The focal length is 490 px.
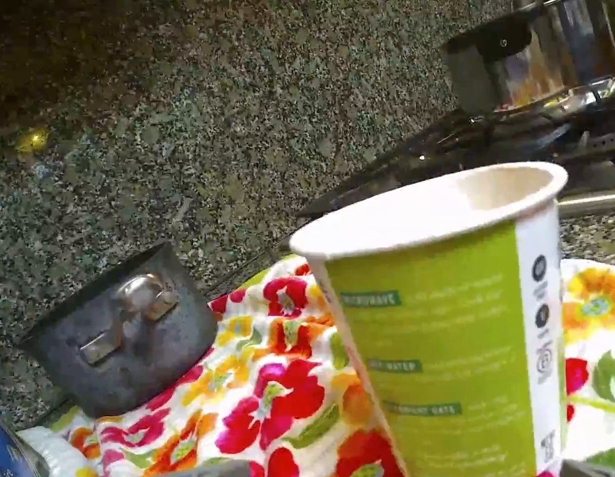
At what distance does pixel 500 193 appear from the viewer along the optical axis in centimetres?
16.9

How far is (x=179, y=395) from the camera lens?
373mm

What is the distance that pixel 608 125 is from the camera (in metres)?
0.407

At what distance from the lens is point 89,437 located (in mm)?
391

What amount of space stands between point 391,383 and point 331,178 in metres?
0.666

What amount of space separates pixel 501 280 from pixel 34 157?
1.927 feet

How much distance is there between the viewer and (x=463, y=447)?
0.446 feet

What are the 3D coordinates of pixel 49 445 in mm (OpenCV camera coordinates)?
(-202, 151, 360)

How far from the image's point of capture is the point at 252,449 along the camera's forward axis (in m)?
0.255

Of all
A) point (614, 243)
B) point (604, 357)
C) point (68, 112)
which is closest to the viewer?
point (604, 357)

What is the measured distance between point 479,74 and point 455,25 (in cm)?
61.0

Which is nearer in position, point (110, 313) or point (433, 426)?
point (433, 426)

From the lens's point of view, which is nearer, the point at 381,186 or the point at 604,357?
the point at 604,357

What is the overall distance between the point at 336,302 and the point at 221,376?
256 millimetres

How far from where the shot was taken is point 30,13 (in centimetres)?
57.9

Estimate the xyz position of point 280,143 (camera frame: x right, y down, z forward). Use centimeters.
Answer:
(-4.0, -14.0, 74.5)

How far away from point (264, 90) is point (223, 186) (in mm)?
156

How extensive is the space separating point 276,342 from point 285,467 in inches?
6.23

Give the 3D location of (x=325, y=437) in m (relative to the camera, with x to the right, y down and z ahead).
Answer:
(0.007, 0.097, 0.230)

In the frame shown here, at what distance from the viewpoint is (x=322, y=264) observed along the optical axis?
132 millimetres

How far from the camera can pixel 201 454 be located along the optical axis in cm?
26.9

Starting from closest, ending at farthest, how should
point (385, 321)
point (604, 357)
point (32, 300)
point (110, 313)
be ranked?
point (385, 321) → point (604, 357) → point (110, 313) → point (32, 300)
